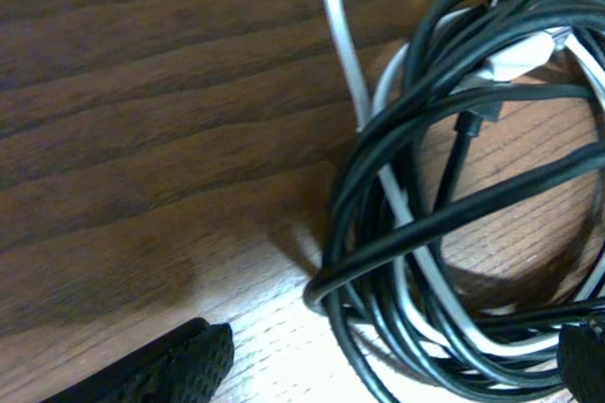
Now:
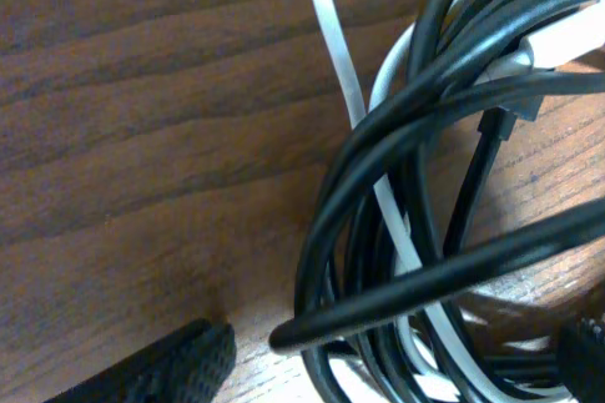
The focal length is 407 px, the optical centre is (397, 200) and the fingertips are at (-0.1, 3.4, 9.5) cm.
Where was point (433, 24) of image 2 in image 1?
[418, 48]
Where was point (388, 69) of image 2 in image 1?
[383, 82]
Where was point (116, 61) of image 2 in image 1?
[161, 79]
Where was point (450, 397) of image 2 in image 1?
[443, 354]
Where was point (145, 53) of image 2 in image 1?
[185, 71]
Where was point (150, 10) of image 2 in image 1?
[190, 37]
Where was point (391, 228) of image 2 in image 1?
[392, 202]
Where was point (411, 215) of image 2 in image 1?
[408, 190]
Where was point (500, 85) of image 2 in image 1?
[471, 93]
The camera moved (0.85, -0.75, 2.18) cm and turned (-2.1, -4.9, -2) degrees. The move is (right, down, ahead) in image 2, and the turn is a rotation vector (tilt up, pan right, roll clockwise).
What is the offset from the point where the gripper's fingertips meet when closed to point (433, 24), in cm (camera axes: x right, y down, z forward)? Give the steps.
In image 1: (418, 48)
Lens distortion: small
With the camera's turn undone = (418, 48) rotated by (2.1, 4.9, 2) degrees = (459, 31)
Parallax in x = 459 - 433 = 26 px
Pixels from centre = 459 - 397 = 62 px
Depth = (focal length × move right - pixels from centre × move ahead) / parallax = (407 × 0.85 - 62 × 2.18) / 26 = (345.95 - 135.16) / 26 = 210.79 / 26 = 8.1 cm
Right of the camera = (x - centre x) × depth / focal length = (433 - 397) × 8.1 / 407 = 0.7 cm
Down from the camera = (y - centre y) × depth / focal length = (24 - 200) × 8.1 / 407 = -3.5 cm
From the fingertips = (right, down, depth) - fingertips = (0.7, -3.5, 8.1) - (-0.1, 3.4, 9.5) = (0.8, -6.9, -1.4) cm
Between the fingers? no
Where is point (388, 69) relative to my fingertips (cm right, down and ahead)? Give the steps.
In image 1: (383, 82)
Lens distortion: small
With the camera's turn undone = (383, 82) rotated by (2.1, 4.9, 2) degrees = (422, 66)
Parallax in x = 422 - 388 = 34 px
Pixels from centre = 422 - 397 = 25 px
Depth = (focal length × move right - pixels from centre × move ahead) / parallax = (407 × 0.85 - 25 × 2.18) / 34 = (345.95 - 54.5) / 34 = 291.45 / 34 = 8.6 cm
Right of the camera = (x - centre x) × depth / focal length = (388 - 397) × 8.6 / 407 = -0.2 cm
Down from the camera = (y - centre y) × depth / focal length = (69 - 200) × 8.6 / 407 = -2.8 cm
From the fingertips = (right, down, depth) - fingertips = (-0.2, -2.8, 8.6) - (-0.1, 3.4, 9.5) = (-0.1, -6.2, -0.9) cm
Between the fingers? no
